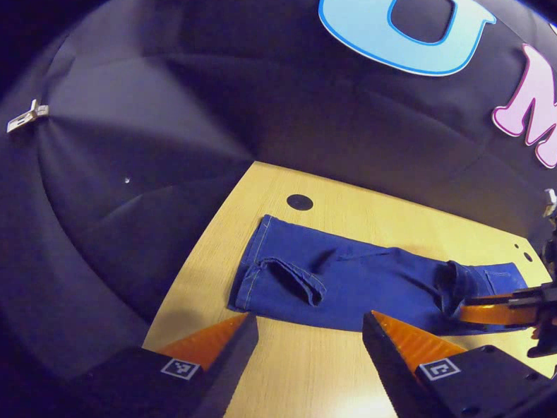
Estimate the real-world distance between the spot at (312,347) and the spot at (296,252).
(A) 79mm
(B) 364mm
(C) 781mm
(D) 170mm
Answer:
D
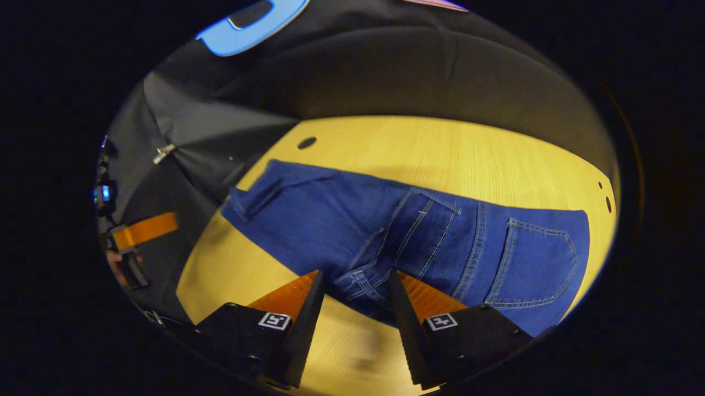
Estimate the real-world distance between the spot at (399,293) and the spot at (212,268).
(A) 789mm
(B) 395mm
(C) 1576mm
Answer:
B
